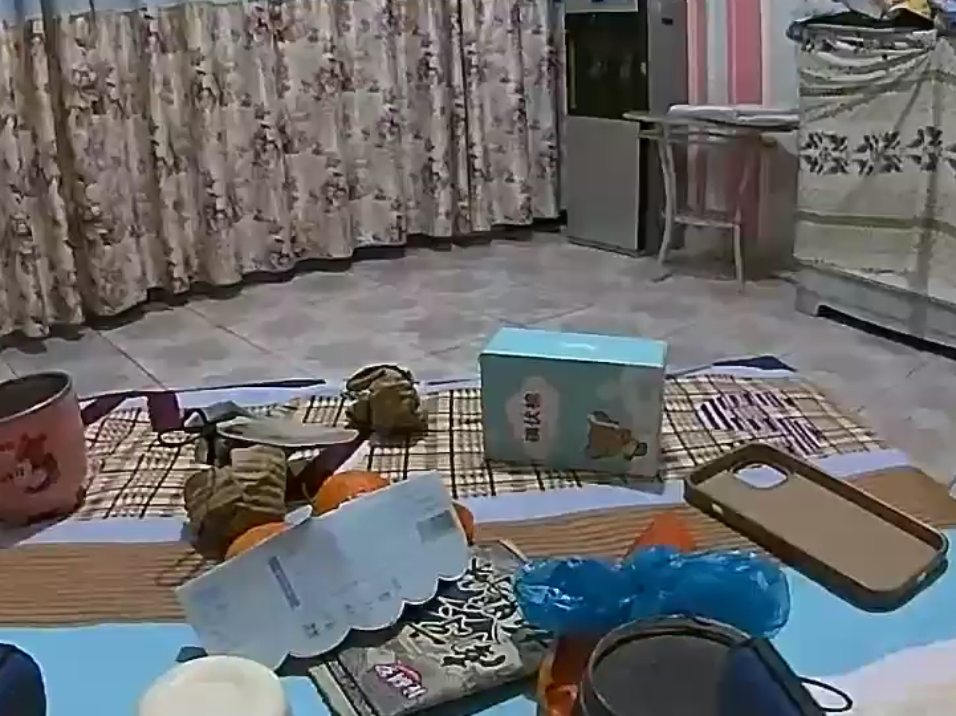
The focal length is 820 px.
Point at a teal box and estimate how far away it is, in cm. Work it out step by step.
Position in the image: (572, 402)
Endpoints: (478, 395), (662, 412)
Size in pixels = √((662 − 478)² + (412 − 395)²) = 185 px
Real size ≈ 10.9 cm
Depth = focal length × real size ÷ size in pixels = 820 × 10.9 ÷ 185 = 48.3 cm
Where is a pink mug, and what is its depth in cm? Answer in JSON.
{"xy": [12, 448], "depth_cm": 42.4}
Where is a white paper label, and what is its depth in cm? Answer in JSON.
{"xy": [330, 581], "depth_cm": 33.7}
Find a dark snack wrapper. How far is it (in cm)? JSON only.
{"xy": [443, 660], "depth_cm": 31.6}
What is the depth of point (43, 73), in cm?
202.5
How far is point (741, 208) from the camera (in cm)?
248.2
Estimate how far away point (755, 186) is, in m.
2.462
